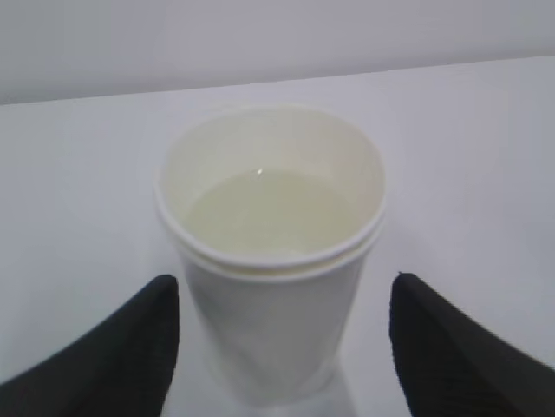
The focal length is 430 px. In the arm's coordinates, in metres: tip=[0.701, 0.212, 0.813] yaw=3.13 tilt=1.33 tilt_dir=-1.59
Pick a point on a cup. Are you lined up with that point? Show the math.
Cup: at (272, 340)
Where the gripper would land if lowered vertically: (278, 402)
Gap right in the image ≈ -0.002 m
Gap up in the image ≈ 0.024 m
Image right, in the arm's axes = (cos(yaw), sin(yaw)) = (cos(3.13), sin(3.13)) = (-1.000, 0.012)
Image up, in the arm's axes = (-sin(yaw), cos(yaw)) = (-0.012, -1.000)
Move = gap right × image right + gap up × image up = -0.002 × (-1.000, 0.012) + 0.024 × (-0.012, -1.000) = (0.002, -0.024) m
New position = tip + move = (0.701, 0.212) + (0.002, -0.024) = (0.703, 0.188) m
Length of the move = √(0.002² + (-0.024)²) = 0.024 m
Lined up (within 0.02 m)? 0.024 ≥ 0.02, so no
